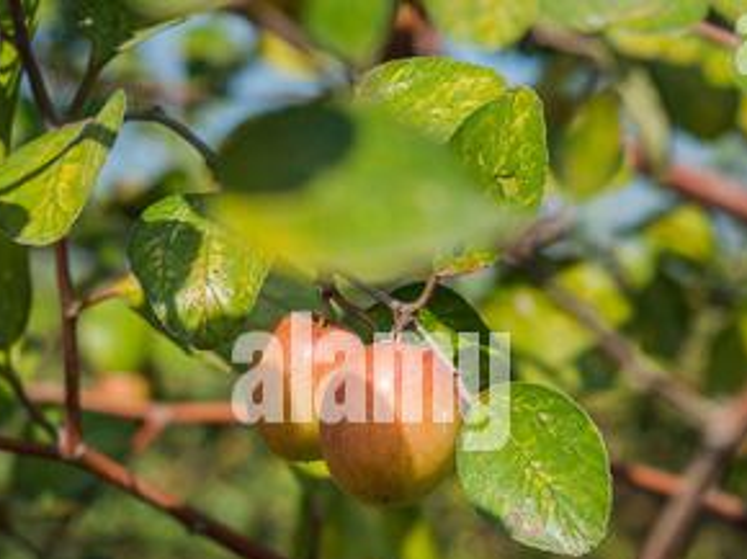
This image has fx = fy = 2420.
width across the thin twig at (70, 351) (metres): 0.004
